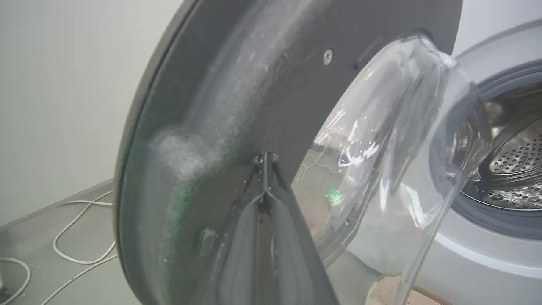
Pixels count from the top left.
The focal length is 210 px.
Q: How much further away from here is the spot at pixel column 94, row 285 than the spot at pixel column 450, row 261?
A: 7.1 cm.
Q: How far is the spot at pixel column 450, row 261 away from the spot at pixel column 438, row 256?
A: 2.6 cm.
Q: Depth to the spot at pixel column 490, row 255, please.
A: 42.2 cm.
Q: What's farther from the viewpoint: the spot at pixel column 108, row 251 or the spot at pixel column 438, row 256?
A: The spot at pixel column 108, row 251.
Q: Which of the spot at pixel column 62, row 81 and the spot at pixel column 459, row 219 is at the front, depth-wise?
A: The spot at pixel column 459, row 219.
Q: Checking: how far is the spot at pixel column 490, row 255 from the spot at pixel column 459, row 219?
A: 10.3 cm.
